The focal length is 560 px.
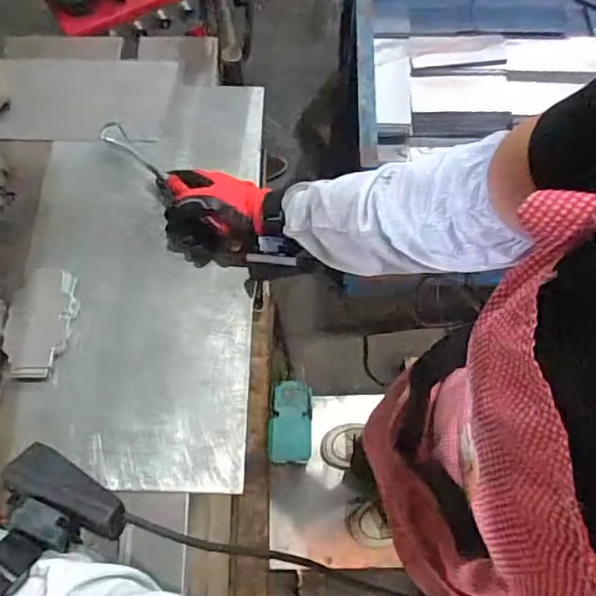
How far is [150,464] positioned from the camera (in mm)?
557

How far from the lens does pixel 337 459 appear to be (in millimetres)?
1344

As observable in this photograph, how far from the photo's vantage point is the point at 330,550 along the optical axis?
1311mm

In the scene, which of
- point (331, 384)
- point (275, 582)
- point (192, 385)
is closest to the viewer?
point (192, 385)

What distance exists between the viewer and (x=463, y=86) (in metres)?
1.545

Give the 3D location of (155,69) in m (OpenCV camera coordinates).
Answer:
(-0.193, -0.309, 0.757)

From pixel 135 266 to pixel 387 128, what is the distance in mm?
1057

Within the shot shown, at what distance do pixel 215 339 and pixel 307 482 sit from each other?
840 millimetres

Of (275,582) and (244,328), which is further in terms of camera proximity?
(275,582)

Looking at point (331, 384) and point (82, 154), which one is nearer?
point (82, 154)

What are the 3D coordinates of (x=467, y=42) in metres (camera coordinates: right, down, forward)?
(0.483, -0.731, 1.598)

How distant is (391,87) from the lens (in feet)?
4.983

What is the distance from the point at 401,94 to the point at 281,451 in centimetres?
97.8

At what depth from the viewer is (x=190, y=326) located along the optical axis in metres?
0.616

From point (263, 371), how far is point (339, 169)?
3.111ft

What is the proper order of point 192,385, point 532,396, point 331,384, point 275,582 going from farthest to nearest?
1. point 331,384
2. point 275,582
3. point 192,385
4. point 532,396

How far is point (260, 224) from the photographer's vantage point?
577mm

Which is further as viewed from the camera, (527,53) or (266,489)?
(527,53)

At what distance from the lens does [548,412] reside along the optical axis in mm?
242

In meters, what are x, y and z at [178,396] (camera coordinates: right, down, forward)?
(-0.125, 0.103, 0.584)

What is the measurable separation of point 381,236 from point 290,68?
173.3cm

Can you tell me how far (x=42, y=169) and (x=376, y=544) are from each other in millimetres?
1051

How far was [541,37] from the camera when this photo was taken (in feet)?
5.305
